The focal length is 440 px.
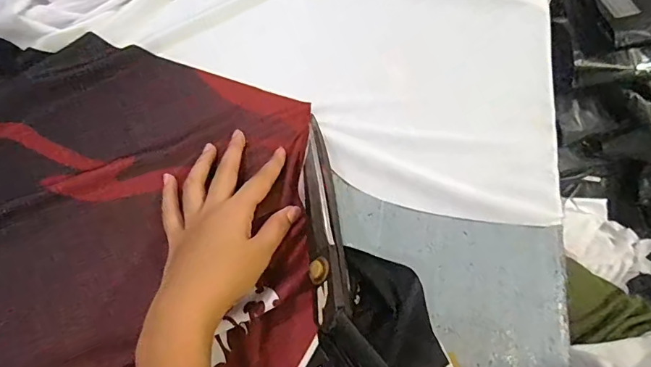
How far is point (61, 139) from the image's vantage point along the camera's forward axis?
1.218ft

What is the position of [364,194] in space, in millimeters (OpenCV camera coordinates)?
(31, 8, 358)

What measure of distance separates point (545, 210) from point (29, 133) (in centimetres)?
43.4

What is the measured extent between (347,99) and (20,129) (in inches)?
11.25

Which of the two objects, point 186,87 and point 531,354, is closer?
point 531,354

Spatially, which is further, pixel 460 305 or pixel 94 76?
pixel 94 76

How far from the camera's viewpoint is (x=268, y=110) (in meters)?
0.393

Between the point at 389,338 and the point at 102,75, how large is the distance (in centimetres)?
33.3

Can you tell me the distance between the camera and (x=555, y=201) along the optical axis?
0.357 m

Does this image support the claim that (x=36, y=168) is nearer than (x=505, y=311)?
No

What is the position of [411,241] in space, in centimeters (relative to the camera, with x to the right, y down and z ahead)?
(6.6, 4.4, 34.5)

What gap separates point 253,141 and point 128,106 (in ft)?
0.388

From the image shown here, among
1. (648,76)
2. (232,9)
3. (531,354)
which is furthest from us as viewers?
(648,76)

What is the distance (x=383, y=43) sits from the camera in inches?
16.39

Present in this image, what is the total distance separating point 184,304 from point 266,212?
0.310 ft

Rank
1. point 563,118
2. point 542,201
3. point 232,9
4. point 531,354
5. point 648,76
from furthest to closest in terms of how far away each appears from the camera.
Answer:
point 563,118 → point 648,76 → point 232,9 → point 542,201 → point 531,354

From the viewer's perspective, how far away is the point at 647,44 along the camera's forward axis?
787mm

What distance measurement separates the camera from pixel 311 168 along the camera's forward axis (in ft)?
1.149

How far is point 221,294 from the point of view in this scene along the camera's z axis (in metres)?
0.271

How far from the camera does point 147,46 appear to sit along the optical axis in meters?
0.411

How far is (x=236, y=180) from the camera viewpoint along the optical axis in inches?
13.36

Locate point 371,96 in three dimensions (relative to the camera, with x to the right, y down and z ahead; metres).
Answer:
(0.042, -0.081, 0.403)

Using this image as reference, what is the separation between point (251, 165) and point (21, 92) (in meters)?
0.225
